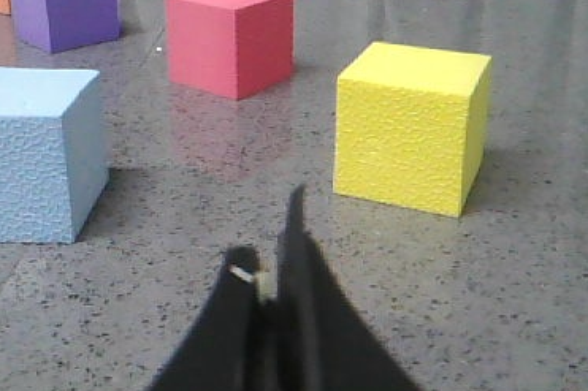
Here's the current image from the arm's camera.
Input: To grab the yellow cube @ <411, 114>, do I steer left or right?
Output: Right.
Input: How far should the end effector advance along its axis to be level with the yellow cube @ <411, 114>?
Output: About 222 millimetres.
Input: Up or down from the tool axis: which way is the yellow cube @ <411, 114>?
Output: Down.
